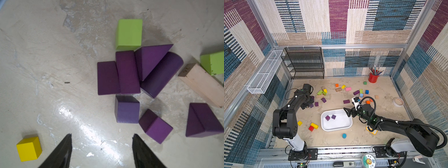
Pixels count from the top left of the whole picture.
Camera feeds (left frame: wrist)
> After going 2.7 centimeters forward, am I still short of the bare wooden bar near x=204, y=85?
Yes.
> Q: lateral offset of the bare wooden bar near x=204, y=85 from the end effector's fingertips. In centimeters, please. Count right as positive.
+15.2
